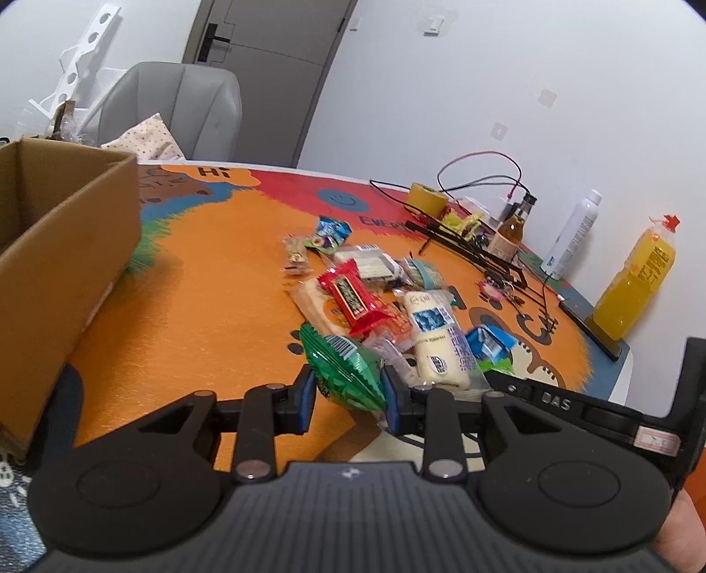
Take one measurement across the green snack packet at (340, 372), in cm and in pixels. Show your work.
Physical size ≈ 2.8 cm
Opposite edges: (330, 399), (353, 341)
Size in pixels = √((353 - 330)² + (399 - 341)²) = 62 px
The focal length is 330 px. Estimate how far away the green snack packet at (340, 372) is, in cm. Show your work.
Distance = focal length · physical size / size in pixels = 330 · 2.8 / 62 = 14.9 cm
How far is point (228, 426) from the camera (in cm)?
9.5
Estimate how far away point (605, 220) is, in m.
0.642
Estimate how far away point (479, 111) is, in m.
0.934
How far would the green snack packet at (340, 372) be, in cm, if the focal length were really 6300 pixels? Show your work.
Distance = focal length · physical size / size in pixels = 6300 · 2.8 / 62 = 284.5 cm
